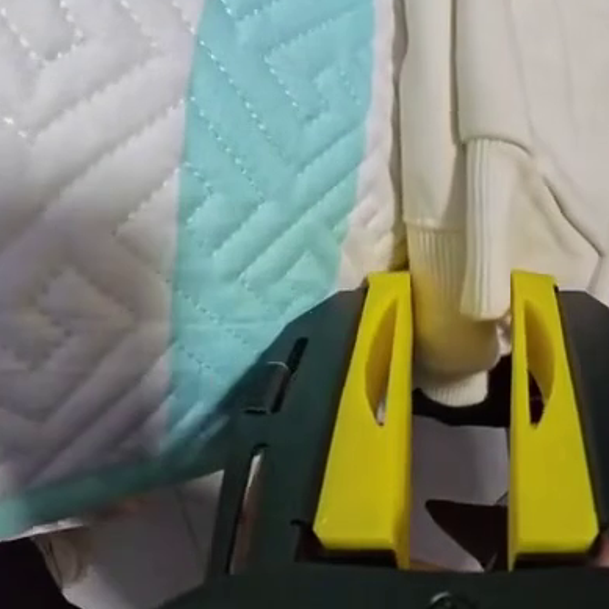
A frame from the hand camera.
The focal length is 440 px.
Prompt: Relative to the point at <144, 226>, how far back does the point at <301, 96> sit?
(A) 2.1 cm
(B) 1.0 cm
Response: (A) 2.1 cm

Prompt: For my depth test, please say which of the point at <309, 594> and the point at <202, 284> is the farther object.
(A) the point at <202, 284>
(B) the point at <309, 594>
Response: (A) the point at <202, 284>

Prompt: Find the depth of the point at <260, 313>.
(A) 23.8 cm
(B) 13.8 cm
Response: (B) 13.8 cm

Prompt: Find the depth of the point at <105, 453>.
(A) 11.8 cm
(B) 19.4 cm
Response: (A) 11.8 cm

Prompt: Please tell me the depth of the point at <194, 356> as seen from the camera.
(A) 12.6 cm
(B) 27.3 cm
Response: (A) 12.6 cm

